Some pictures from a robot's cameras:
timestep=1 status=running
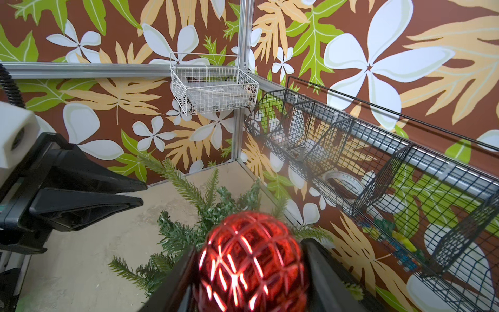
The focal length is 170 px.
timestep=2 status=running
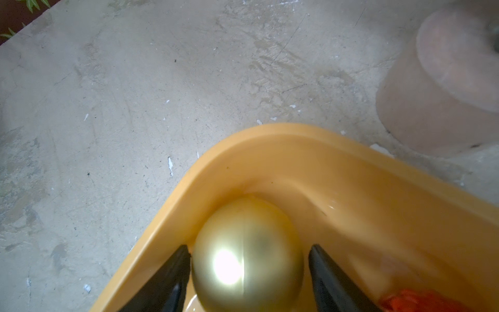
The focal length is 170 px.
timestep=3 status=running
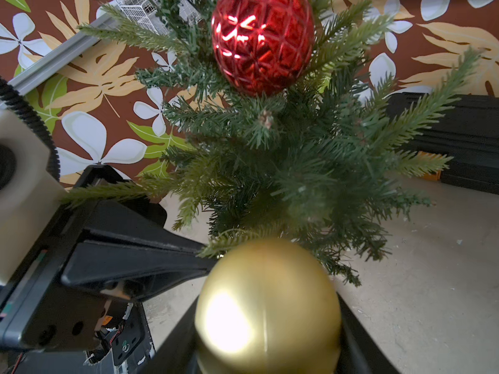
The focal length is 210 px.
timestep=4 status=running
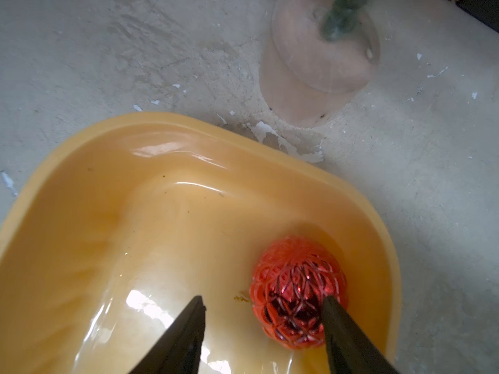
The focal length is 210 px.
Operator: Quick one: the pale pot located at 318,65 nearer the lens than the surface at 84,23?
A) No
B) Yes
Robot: B)
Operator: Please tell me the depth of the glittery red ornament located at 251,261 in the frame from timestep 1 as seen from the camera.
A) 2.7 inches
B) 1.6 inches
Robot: A)
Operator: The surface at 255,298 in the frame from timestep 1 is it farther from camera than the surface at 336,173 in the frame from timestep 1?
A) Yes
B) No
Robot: B)
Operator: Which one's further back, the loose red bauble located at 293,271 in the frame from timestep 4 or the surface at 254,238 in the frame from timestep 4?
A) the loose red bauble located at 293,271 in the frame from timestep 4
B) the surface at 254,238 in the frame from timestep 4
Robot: B)
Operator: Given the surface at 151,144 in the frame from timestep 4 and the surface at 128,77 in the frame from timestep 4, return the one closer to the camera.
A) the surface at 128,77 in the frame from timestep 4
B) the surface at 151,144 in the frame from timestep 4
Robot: B)
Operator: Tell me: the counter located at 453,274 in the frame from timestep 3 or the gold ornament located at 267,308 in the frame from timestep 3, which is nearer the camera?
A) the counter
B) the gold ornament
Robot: B)
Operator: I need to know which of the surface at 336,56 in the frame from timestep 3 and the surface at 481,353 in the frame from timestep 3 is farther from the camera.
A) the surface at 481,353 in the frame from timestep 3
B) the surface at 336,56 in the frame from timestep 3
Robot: A)
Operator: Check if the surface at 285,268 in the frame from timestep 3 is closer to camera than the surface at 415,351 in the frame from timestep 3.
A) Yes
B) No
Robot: A)
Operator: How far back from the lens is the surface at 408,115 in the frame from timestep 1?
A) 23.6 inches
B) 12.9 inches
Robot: B)
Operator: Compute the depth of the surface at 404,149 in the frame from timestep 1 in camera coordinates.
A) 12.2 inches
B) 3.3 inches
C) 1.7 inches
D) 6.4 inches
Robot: A)
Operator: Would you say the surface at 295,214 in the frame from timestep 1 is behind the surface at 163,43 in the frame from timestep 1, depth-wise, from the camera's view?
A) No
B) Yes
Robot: B)
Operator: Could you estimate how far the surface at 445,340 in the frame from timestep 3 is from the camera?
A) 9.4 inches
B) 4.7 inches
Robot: A)
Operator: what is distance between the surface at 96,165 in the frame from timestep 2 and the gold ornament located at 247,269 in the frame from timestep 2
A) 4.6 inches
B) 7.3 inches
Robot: B)
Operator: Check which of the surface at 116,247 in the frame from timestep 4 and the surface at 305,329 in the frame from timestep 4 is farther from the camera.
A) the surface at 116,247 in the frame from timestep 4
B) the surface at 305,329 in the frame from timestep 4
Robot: A)
